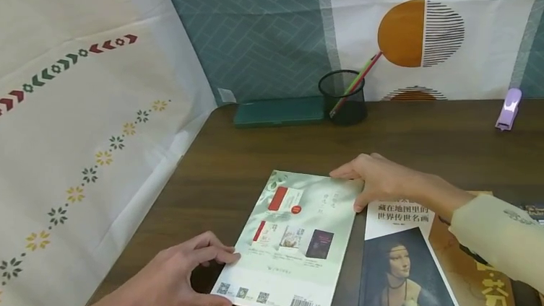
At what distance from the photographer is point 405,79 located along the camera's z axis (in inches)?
25.00

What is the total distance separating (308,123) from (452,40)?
0.331 metres

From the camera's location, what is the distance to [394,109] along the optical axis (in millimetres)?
674

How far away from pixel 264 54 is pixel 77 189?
39.1 cm

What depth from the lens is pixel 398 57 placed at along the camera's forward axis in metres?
0.591

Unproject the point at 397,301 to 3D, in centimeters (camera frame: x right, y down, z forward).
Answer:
(16.0, 21.1, 43.0)

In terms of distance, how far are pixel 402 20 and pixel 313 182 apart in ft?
1.144

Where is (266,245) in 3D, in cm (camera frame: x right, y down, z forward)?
(-0.4, 15.4, 54.3)

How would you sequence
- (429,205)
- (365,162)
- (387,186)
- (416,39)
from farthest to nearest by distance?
(416,39) → (365,162) → (387,186) → (429,205)

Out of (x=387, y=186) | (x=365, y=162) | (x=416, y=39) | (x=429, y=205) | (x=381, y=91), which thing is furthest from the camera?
(x=381, y=91)

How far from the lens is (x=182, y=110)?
76.6 centimetres

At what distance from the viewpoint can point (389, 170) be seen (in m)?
0.450

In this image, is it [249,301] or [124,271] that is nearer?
[249,301]

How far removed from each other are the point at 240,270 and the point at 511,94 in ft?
1.811

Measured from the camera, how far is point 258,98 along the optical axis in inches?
31.22

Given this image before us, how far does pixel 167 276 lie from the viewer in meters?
0.474

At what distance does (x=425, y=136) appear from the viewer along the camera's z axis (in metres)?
0.606

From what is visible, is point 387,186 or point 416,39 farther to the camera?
point 416,39

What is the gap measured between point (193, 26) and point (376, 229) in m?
0.511

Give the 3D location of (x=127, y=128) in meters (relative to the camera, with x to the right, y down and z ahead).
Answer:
(-0.253, -0.052, 0.682)

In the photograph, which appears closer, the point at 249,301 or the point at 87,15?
the point at 249,301

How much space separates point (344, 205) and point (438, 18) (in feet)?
1.256

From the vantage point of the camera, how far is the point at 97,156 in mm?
626
